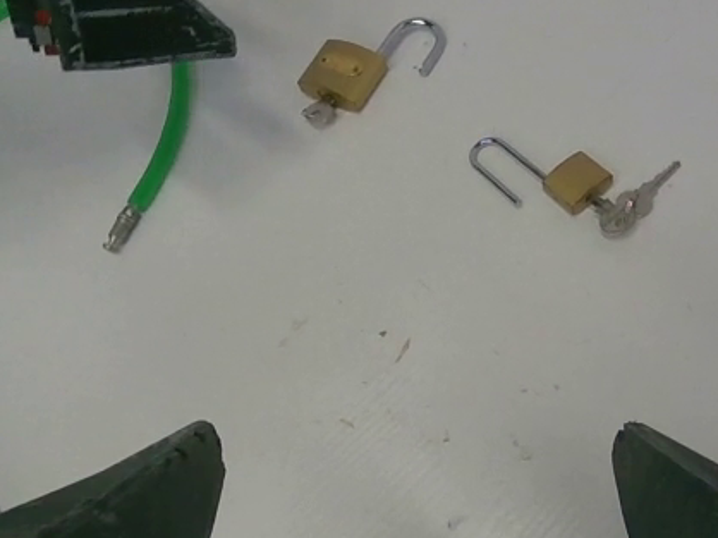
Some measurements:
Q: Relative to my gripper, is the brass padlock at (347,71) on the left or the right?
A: left
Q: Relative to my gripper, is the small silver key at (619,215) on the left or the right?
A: right
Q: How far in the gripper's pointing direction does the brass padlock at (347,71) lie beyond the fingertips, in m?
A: 0.337 metres
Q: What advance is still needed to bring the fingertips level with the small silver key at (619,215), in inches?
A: 8.2 inches
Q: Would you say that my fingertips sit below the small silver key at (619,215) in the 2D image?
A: yes
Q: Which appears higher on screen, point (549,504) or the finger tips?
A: the finger tips
